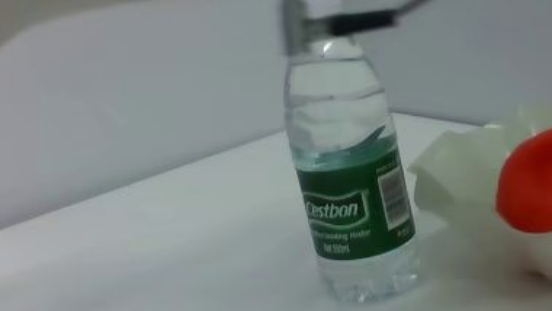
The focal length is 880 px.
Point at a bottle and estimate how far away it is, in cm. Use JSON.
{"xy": [339, 122], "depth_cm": 47.0}
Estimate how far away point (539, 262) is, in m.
0.450
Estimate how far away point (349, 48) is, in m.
0.478
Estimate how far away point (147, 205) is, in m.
0.801
